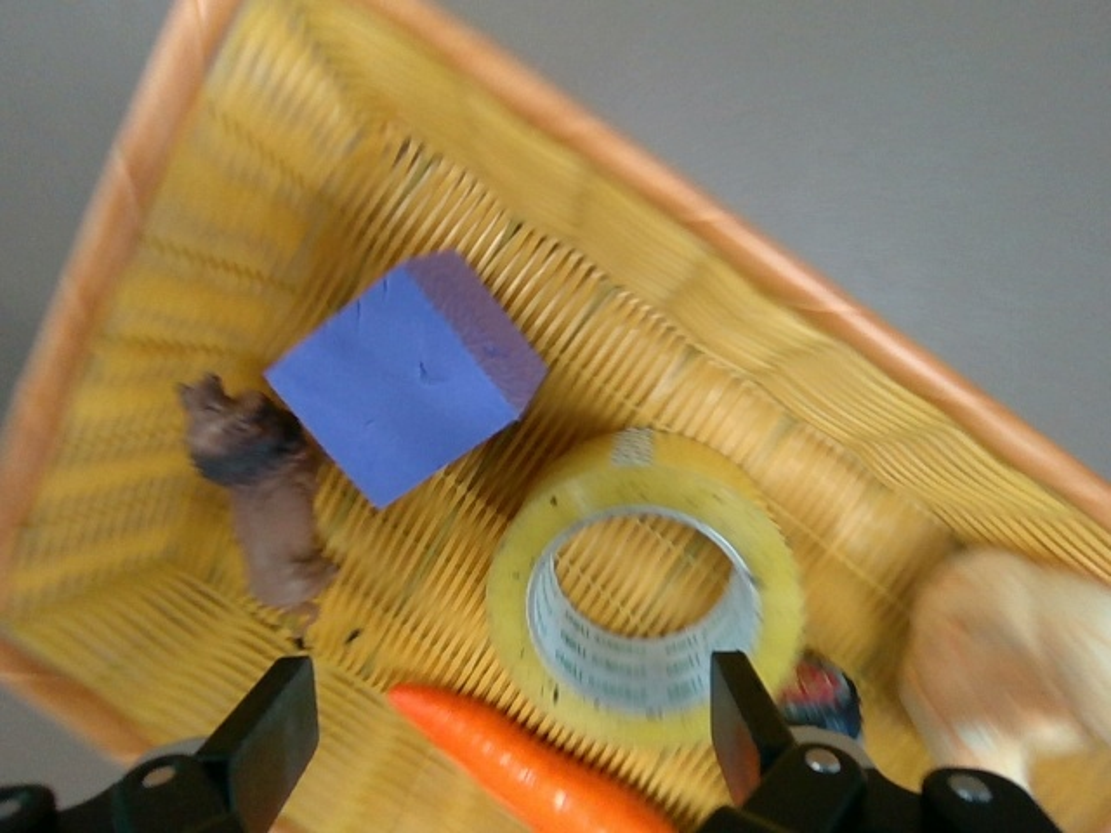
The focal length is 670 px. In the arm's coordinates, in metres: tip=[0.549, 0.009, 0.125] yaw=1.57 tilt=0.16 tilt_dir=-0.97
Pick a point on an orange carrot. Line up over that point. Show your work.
Orange carrot: pixel (523, 771)
Going straight down, the gripper lands at: (551, 553)
Offset right in the image: about -0.019 m
Offset up in the image: about -0.115 m
Image right, in the arm's axes = (cos(yaw), sin(yaw)) = (cos(1.57), sin(1.57)) = (0.001, 1.000)
Image up, in the arm's axes = (-sin(yaw), cos(yaw)) = (-1.000, 0.001)
Move = offset right * image right + offset up * image up = -0.019 * (0.001, 1.000) + (-0.115) * (-1.000, 0.001) = (0.115, -0.019) m
New position = tip + move = (0.549, 0.009) + (0.115, -0.019) = (0.664, -0.010) m
Length of the move = sqrt(0.115^2 + (-0.019)^2) = 0.117 m
Already lined up (within 0.02 m)? 0.117 >= 0.02, so no
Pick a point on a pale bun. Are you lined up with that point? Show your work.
Pale bun: pixel (1025, 679)
Going straight down, the gripper lands at: (551, 553)
Offset right in the image: about 0.150 m
Offset up in the image: about -0.033 m
Image right, in the arm's axes = (cos(yaw), sin(yaw)) = (cos(1.57), sin(1.57)) = (0.001, 1.000)
Image up, in the arm's axes = (-sin(yaw), cos(yaw)) = (-1.000, 0.001)
Move = offset right * image right + offset up * image up = 0.150 * (0.001, 1.000) + (-0.033) * (-1.000, 0.001) = (0.033, 0.150) m
New position = tip + move = (0.549, 0.009) + (0.033, 0.150) = (0.582, 0.159) m
Length of the move = sqrt(0.033^2 + 0.150^2) = 0.154 m
Lined up (within 0.02 m)? 0.154 >= 0.02, so no
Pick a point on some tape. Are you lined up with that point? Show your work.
Tape: pixel (669, 471)
Going straight down, the gripper lands at: (551, 553)
Offset right in the image: about 0.039 m
Offset up in the image: about 0.030 m
Image right, in the arm's axes = (cos(yaw), sin(yaw)) = (cos(1.57), sin(1.57)) = (0.001, 1.000)
Image up, in the arm's axes = (-sin(yaw), cos(yaw)) = (-1.000, 0.001)
Move = offset right * image right + offset up * image up = 0.039 * (0.001, 1.000) + 0.030 * (-1.000, 0.001) = (-0.030, 0.039) m
New position = tip + move = (0.549, 0.009) + (-0.030, 0.039) = (0.519, 0.048) m
Length of the move = sqrt((-0.030)^2 + 0.039^2) = 0.049 m
Lined up (within 0.02 m)? 0.049 >= 0.02, so no
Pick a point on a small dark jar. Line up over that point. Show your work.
Small dark jar: pixel (828, 700)
Going straight down, the gripper lands at: (551, 553)
Offset right in the image: about 0.100 m
Offset up in the image: about -0.063 m
Image right, in the arm's axes = (cos(yaw), sin(yaw)) = (cos(1.57), sin(1.57)) = (0.001, 1.000)
Image up, in the arm's axes = (-sin(yaw), cos(yaw)) = (-1.000, 0.001)
Move = offset right * image right + offset up * image up = 0.100 * (0.001, 1.000) + (-0.063) * (-1.000, 0.001) = (0.063, 0.100) m
New position = tip + move = (0.549, 0.009) + (0.063, 0.100) = (0.612, 0.109) m
Length of the move = sqrt(0.063^2 + 0.100^2) = 0.118 m
Already lined up (within 0.02 m)? 0.118 >= 0.02, so no
